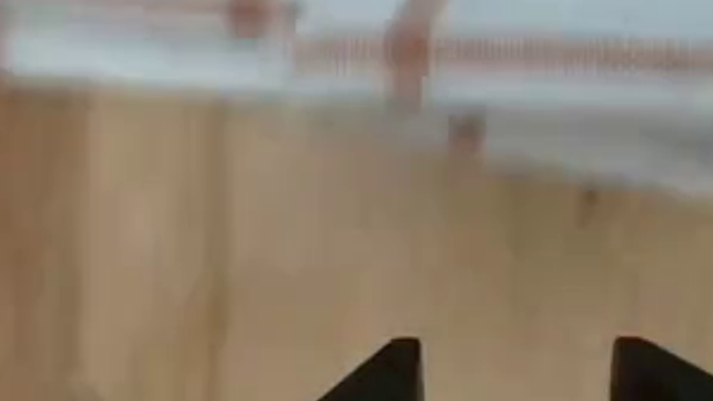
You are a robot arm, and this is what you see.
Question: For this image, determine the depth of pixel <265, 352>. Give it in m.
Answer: About 0.172 m

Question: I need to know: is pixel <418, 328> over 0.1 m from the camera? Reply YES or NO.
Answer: YES

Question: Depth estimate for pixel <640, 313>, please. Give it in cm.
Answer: About 16.7 cm

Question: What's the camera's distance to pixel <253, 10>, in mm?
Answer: About 169 mm

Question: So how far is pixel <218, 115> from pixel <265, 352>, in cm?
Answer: About 5.2 cm

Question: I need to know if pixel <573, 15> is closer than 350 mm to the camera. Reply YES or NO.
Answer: YES

